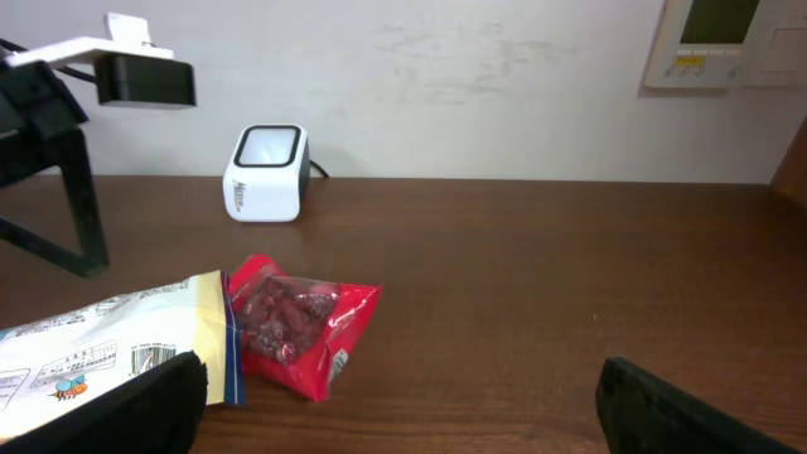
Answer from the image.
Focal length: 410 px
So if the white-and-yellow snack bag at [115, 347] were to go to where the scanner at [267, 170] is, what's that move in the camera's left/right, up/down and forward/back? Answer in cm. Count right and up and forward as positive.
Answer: [1.3, 13.7, 24.1]
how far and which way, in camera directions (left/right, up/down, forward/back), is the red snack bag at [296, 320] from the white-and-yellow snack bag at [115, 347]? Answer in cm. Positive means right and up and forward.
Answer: [9.4, 0.3, 5.6]
